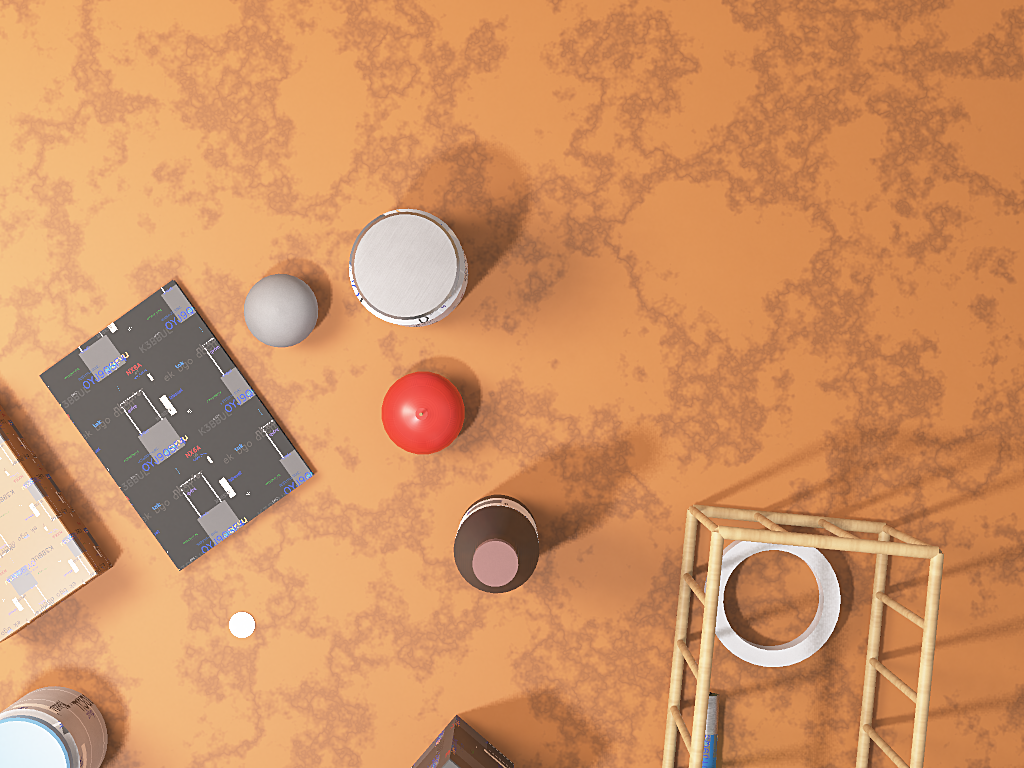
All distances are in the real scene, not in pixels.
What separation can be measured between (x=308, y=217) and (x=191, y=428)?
18.3 cm

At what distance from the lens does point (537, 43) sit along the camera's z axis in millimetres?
1593

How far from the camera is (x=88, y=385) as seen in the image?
62.45 inches

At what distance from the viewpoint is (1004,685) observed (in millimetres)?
1599

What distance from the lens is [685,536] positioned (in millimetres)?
1590

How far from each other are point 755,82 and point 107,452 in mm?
568

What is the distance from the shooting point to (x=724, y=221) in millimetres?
1594

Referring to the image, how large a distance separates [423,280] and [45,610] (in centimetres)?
37.8

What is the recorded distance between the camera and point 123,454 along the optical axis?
1.587 meters

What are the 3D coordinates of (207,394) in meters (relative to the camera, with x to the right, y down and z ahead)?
(-0.231, 0.008, 1.586)

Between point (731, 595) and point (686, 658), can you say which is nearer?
point (686, 658)

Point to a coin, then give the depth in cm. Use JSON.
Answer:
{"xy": [242, 624], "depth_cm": 159.7}

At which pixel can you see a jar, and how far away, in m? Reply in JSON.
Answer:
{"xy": [408, 268], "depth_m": 1.461}

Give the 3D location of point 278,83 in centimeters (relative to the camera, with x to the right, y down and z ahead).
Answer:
(-17.8, -22.9, 159.3)

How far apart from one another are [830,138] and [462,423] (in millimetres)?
355

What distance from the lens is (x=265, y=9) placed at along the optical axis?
1.592m

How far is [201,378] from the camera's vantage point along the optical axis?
1.586m

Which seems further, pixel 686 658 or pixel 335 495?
pixel 335 495
